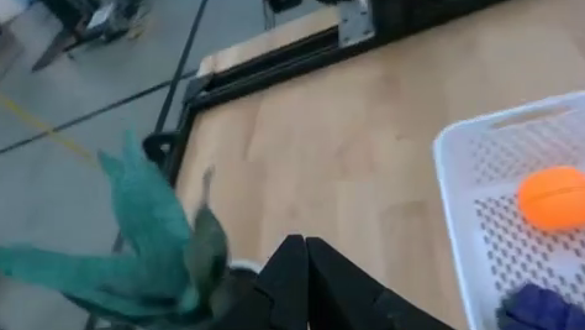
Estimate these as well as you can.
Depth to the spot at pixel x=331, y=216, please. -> Approx. 0.44 metres
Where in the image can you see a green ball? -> There isn't a green ball in this view.
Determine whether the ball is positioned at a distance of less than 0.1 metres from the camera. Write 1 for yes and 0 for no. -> 0
